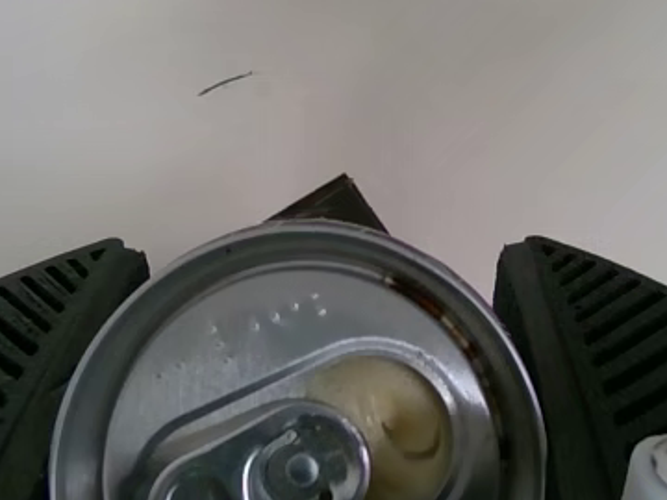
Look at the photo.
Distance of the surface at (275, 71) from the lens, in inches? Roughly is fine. That's 11 in.
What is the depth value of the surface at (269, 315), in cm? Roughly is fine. The depth is 10 cm.
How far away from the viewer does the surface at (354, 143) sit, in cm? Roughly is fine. It's about 28 cm away.
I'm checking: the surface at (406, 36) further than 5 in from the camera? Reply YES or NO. YES
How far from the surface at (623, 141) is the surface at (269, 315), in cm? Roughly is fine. I get 23 cm.
